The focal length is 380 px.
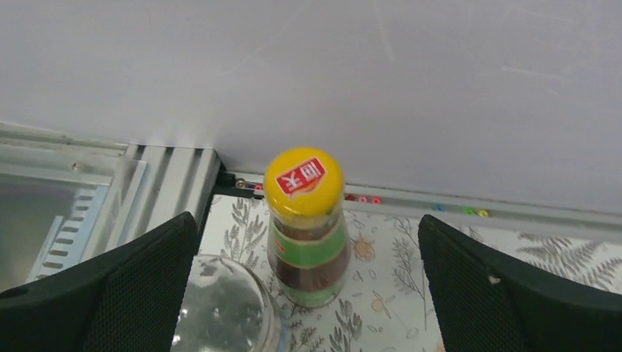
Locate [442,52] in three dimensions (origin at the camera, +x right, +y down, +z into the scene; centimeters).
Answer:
(7.8, -7.3, 22.3)

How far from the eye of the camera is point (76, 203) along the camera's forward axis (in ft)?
1.163

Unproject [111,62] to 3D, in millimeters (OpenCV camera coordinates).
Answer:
(-147, -83, 277)

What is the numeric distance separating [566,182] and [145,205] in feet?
1.253

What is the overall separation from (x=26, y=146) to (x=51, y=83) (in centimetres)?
11.3

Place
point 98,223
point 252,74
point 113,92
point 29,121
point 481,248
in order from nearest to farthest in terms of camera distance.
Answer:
point 481,248, point 252,74, point 113,92, point 98,223, point 29,121

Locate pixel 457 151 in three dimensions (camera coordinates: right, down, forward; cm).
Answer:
(12.2, -2.0, 31.5)

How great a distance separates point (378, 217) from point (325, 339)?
112 mm

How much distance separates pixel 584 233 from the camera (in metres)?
0.331

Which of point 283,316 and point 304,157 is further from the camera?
point 283,316

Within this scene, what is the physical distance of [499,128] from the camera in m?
0.279

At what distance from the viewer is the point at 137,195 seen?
14.00 inches

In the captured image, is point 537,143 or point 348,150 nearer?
point 537,143

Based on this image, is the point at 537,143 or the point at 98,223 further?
the point at 98,223

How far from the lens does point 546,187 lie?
0.345 m

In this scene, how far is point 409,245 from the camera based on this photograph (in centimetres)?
32.8

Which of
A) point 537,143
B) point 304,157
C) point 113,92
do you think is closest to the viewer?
point 304,157

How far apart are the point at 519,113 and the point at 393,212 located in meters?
0.133

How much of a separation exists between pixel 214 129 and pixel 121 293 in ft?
0.860

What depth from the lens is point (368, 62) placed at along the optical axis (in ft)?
0.787

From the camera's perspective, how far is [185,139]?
0.364 m

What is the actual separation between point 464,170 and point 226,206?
219 millimetres

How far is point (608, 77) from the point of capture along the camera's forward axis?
220mm
